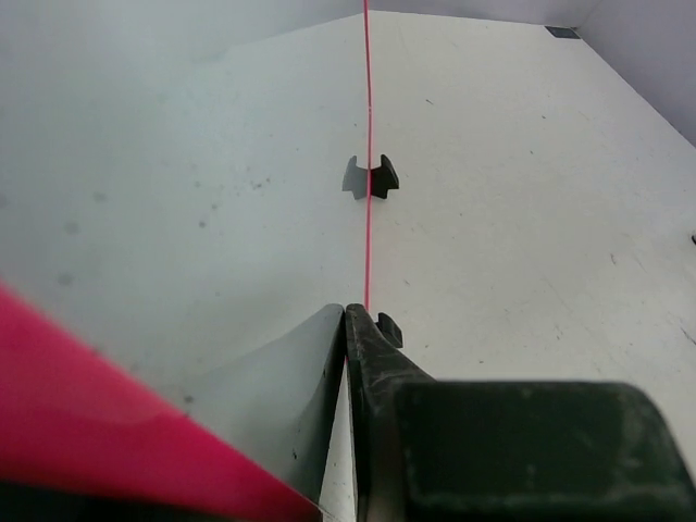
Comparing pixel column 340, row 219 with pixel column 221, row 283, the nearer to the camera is pixel column 221, row 283.
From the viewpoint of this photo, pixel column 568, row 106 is 64.5cm away.
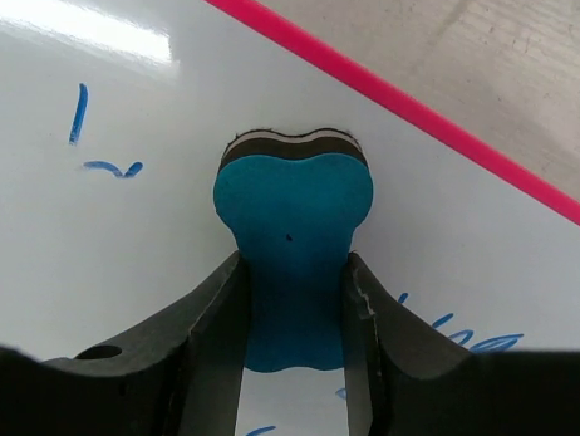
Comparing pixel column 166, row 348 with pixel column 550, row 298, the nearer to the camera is pixel column 166, row 348.
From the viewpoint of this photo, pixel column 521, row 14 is 17.1cm away.
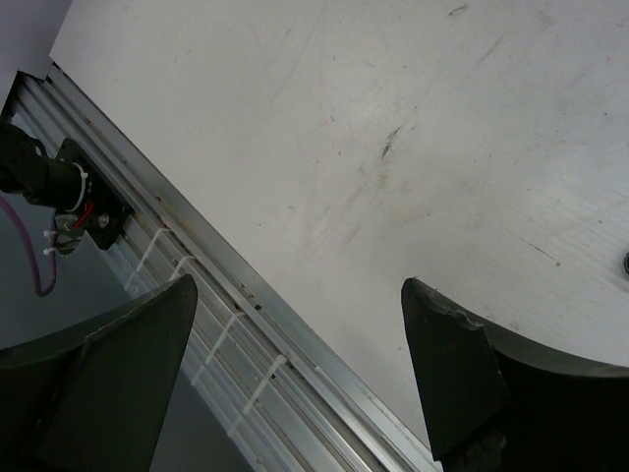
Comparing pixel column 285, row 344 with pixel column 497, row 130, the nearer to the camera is pixel column 497, row 130.
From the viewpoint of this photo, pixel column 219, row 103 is 41.7cm away.
